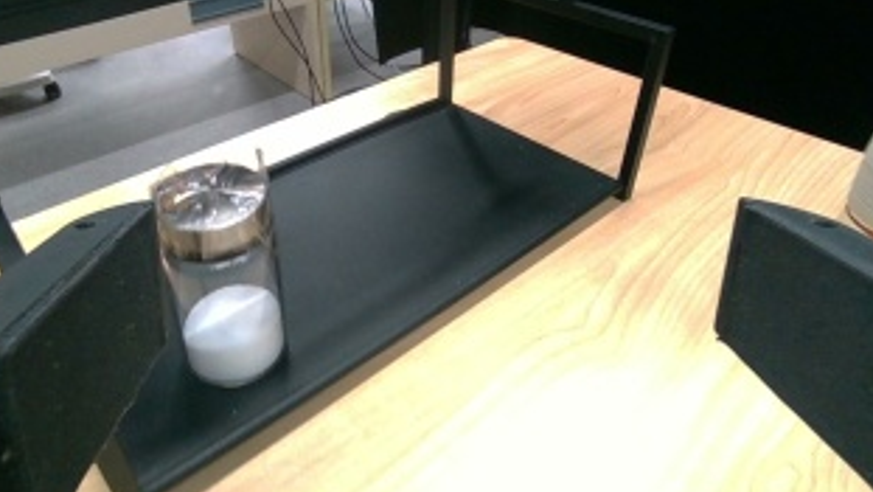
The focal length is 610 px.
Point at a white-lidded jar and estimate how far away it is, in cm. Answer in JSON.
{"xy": [214, 195], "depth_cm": 29.3}
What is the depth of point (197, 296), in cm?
29.4
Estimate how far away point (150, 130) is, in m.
1.955
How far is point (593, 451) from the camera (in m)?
0.318
